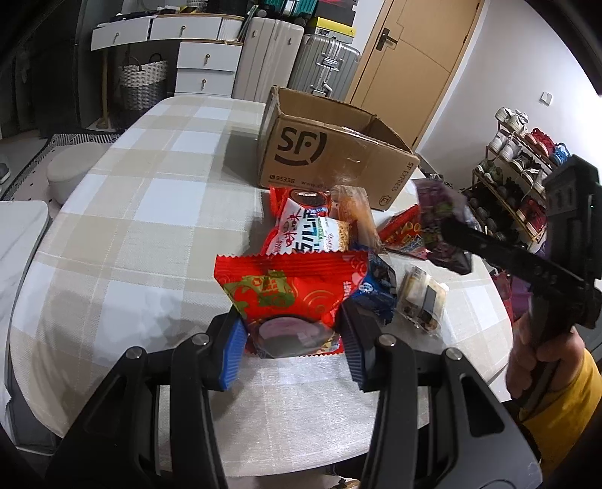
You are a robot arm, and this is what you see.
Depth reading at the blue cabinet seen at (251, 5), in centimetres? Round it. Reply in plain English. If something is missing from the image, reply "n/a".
n/a

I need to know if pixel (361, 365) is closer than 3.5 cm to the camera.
No

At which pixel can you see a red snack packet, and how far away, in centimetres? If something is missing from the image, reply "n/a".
(290, 293), 9 cm

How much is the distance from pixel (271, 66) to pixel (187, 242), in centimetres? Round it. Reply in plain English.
Pixel (187, 242) lies at a distance from pixel (271, 66) of about 140 cm.

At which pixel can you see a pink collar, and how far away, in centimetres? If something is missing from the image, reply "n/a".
n/a

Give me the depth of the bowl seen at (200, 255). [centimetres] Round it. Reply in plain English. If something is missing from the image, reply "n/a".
n/a

